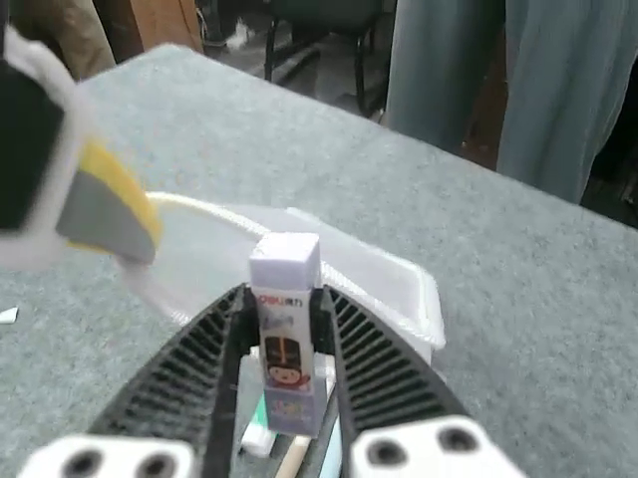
In terms of distance to the camera, between the point at (x=59, y=344) and the small white eraser located at (x=287, y=338) the larger belongs to the point at (x=59, y=344).
The camera sees the point at (x=266, y=204) at a depth of 47.5cm.
By my estimate, the point at (x=283, y=153) is 53.9cm from the camera.
Between the small white eraser located at (x=287, y=338) and the point at (x=266, y=204), the distance is 34.7cm.
Comparing how far the point at (x=170, y=73) and the point at (x=453, y=77) are from the camera, the nearer is the point at (x=170, y=73).
The distance from the point at (x=138, y=28) to the point at (x=453, y=77) is 122.1cm.
distance from the point at (x=283, y=153) to the point at (x=170, y=73) is roughly 26.4cm
Looking through the camera, the point at (x=138, y=28) is about 156.2cm away.
